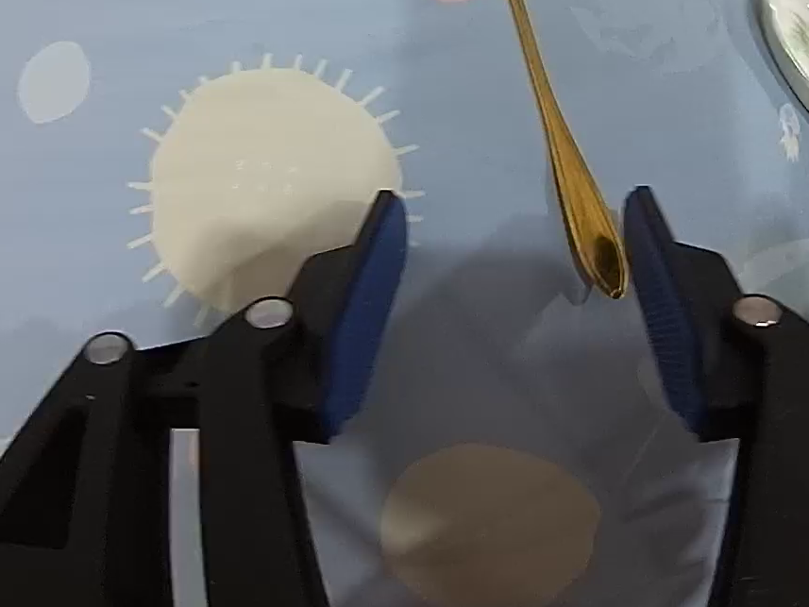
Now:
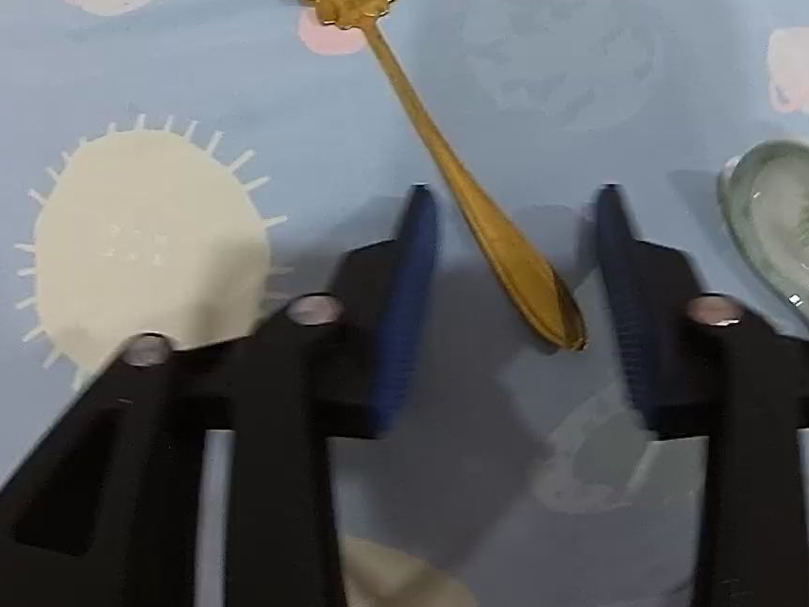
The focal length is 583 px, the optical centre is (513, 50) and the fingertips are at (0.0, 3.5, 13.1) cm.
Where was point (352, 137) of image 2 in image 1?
[476, 75]
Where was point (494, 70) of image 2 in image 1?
[593, 19]
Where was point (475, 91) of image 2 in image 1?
[579, 36]
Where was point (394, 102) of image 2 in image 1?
[515, 44]
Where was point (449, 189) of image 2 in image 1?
[544, 129]
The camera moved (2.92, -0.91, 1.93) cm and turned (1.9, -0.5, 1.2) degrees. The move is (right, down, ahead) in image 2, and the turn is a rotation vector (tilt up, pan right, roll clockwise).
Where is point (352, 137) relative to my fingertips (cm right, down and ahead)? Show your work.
In image 1: (476, 75)
Lens distortion: small
Without the rotation = (476, 75) rotated by (-1.9, 0.5, -1.2) degrees = (482, 95)
Parallax in x = 482 - 352 = 130 px
Pixels from centre = 482 - 513 = -31 px
Depth = (focal length * move right - pixels from centre * move ahead) / parallax = (583 * 2.92 - (-31) * 1.93) / 130 = (1702.36 - (-59.83)) / 130 = 1762.19 / 130 = 13.6 cm
Right of the camera ≈ -3.9 cm
Down from the camera ≈ 2.1 cm
Offset = (right, down, depth) - fingertips = (-3.9, 2.1, 13.6) - (0.0, 3.5, 13.1) = (-3.9, -1.4, 0.5) cm
Would closing now pinch that exact spot? maybe
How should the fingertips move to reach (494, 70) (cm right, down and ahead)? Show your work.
In image 1: (593, 19)
Lens distortion: small
Without the rotation = (593, 19) rotated by (-1.9, 0.5, -1.2) degrees = (598, 37)
Parallax in x = 598 - 494 = 104 px
Pixels from centre = 598 - 513 = 85 px
Depth = (focal length * move right - pixels from centre * move ahead) / parallax = (583 * 2.92 - 85 * 1.93) / 104 = (1702.36 - 164.05) / 104 = 1538.31 / 104 = 14.8 cm
Right of the camera = (x - centre x) * depth / focal length = (494 - 513) * 14.8 / 583 = -0.5 cm
Down from the camera = (y - centre y) * depth / focal length = (70 - 50) * 14.8 / 583 = 0.5 cm
Offset = (right, down, depth) - fingertips = (-0.5, 0.5, 14.8) - (0.0, 3.5, 13.1) = (-0.5, -3.0, 1.7) cm
Would closing now pinch that exact spot? no
